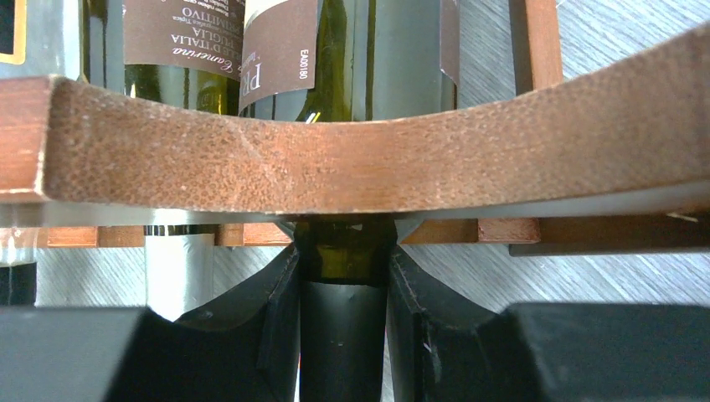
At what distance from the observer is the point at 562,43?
0.612 ft

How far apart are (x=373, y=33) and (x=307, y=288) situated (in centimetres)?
7.6

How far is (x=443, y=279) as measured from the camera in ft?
0.583

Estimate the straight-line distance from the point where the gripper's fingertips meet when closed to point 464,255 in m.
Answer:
0.066

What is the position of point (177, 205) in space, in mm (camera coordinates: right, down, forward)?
(-33, 0, 68)

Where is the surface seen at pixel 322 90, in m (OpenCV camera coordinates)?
(-0.008, -0.031, 0.099)

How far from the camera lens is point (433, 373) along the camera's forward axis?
0.062 metres

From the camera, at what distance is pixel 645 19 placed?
0.183m

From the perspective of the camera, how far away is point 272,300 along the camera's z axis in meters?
0.087

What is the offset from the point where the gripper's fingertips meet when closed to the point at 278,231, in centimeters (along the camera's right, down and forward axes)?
(-2.7, -0.7, 0.2)

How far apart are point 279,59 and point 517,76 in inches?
4.02

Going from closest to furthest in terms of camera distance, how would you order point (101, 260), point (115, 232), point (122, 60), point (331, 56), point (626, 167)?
point (626, 167)
point (331, 56)
point (122, 60)
point (115, 232)
point (101, 260)

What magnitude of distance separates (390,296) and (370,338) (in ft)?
0.055

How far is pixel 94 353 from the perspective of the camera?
0.106ft

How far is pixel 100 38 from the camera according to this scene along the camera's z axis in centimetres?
13.4

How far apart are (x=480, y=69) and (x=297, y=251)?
0.143 meters

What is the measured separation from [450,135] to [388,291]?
66 mm

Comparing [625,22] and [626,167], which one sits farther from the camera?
[625,22]

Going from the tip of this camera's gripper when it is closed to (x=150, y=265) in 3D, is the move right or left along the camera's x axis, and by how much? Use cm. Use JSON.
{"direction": "left", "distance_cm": 8.2}

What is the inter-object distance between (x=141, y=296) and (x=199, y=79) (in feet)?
0.421

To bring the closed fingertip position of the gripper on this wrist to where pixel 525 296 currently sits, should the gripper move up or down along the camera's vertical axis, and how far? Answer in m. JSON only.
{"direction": "down", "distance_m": 0.025}

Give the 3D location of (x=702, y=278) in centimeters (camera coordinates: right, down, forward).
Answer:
(15.9, 3.3, 16.2)

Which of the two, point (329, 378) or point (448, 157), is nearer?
point (448, 157)

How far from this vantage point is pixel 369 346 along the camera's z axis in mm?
111

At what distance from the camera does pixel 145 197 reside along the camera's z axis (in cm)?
6.5

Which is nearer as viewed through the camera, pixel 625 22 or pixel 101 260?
pixel 625 22

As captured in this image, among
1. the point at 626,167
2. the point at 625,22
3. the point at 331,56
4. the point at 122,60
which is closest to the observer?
the point at 626,167
